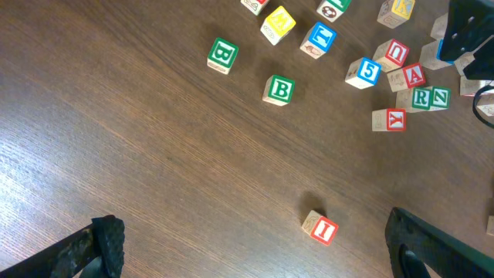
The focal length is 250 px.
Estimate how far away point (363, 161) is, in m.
0.370
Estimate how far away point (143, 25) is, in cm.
32.2
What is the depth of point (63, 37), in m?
0.307
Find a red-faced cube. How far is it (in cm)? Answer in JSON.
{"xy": [319, 228], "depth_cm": 32.7}
